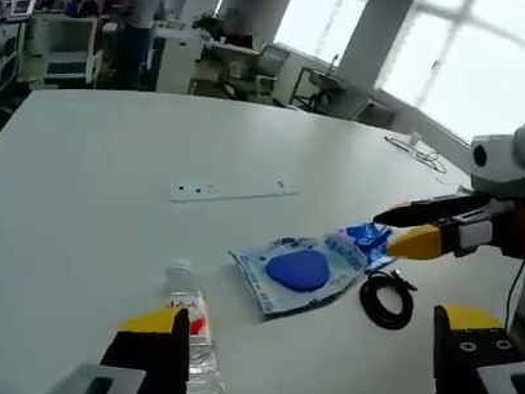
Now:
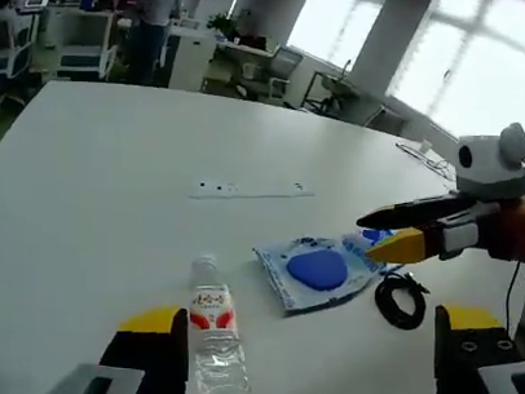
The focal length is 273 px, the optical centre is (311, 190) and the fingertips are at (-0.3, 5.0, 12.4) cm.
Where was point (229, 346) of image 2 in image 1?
[201, 353]
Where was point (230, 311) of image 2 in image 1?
[203, 317]
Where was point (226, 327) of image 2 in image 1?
[199, 334]
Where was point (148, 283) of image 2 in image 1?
[126, 290]
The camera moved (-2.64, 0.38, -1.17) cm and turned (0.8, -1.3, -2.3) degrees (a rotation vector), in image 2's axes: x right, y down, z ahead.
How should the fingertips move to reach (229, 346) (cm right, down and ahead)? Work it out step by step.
Same point in image 1: (201, 353)
Lens distortion: too large to triangulate
Depth ≈ 21.6 cm
Right of the camera ≈ -7.7 cm
Down from the camera ≈ 14.6 cm
From the fingertips = (right, down, depth) − fingertips = (-7.7, 14.6, 21.6) − (-0.3, 5.0, 12.4) = (-7.4, 9.6, 9.2) cm
Would the fingertips close on that exact spot? no
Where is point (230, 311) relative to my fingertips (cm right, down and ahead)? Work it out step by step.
Same point in image 1: (203, 317)
Lens distortion: too large to triangulate
Depth ≈ 24.9 cm
Right of the camera ≈ -8.3 cm
Down from the camera ≈ 12.3 cm
From the fingertips = (right, down, depth) − fingertips = (-8.3, 12.3, 24.9) − (-0.3, 5.0, 12.4) = (-8.0, 7.3, 12.5) cm
Would the fingertips close on that exact spot? no
